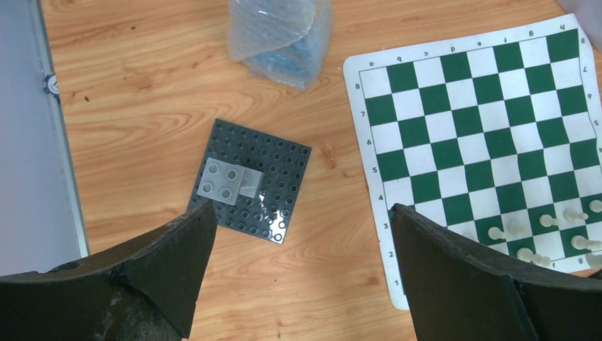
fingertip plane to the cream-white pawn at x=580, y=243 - 100 mm
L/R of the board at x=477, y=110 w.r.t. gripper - right
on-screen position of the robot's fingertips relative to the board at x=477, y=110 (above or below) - below
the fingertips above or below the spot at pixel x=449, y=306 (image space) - above
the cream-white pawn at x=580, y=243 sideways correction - 359 mm to the right
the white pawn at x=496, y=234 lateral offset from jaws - 249 mm to the right
